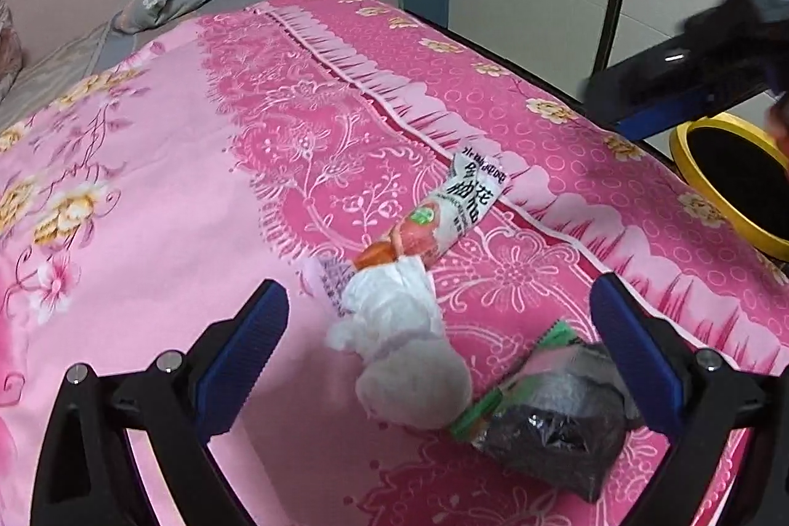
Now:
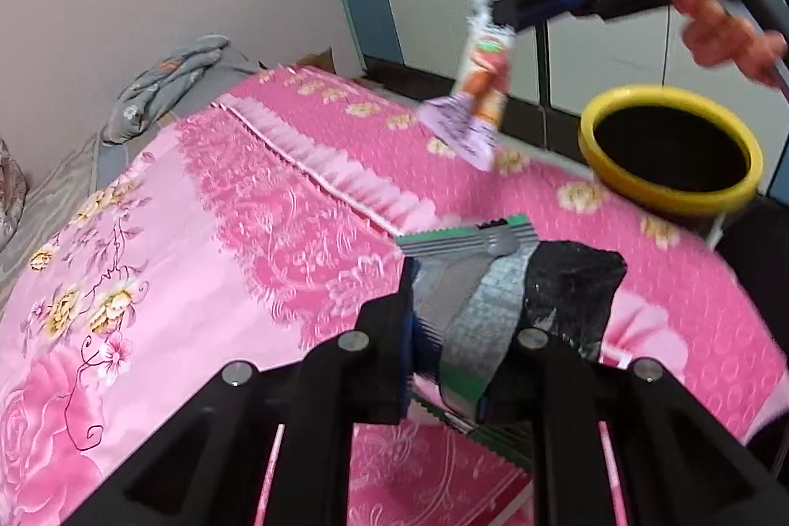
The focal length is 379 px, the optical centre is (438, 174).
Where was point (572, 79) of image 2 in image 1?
hidden
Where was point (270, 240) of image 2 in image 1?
[308, 170]
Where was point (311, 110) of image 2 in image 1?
[374, 33]
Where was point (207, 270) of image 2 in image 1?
[208, 192]
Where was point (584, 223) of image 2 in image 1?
[710, 235]
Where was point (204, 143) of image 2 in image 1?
[231, 41]
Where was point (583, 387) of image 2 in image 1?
on the gripper
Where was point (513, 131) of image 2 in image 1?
hidden
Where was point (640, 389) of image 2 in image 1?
on the gripper
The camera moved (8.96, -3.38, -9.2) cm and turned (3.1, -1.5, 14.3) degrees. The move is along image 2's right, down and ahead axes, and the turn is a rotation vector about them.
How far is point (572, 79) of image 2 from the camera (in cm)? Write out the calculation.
Same point in image 1: hidden, so can't triangulate
Depth by eye ≈ 105.3 cm
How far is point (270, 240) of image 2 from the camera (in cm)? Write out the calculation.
Same point in image 1: (308, 170)
Lens distortion: too large to triangulate
Depth by eye ≈ 35.6 cm
